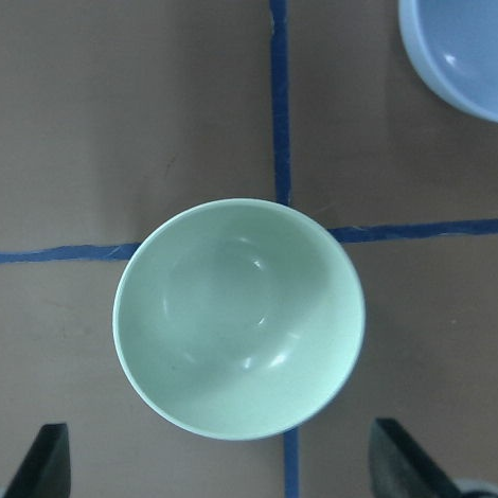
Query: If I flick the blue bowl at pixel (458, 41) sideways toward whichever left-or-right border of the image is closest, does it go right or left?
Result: right
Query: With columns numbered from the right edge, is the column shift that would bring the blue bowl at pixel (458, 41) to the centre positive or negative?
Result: positive
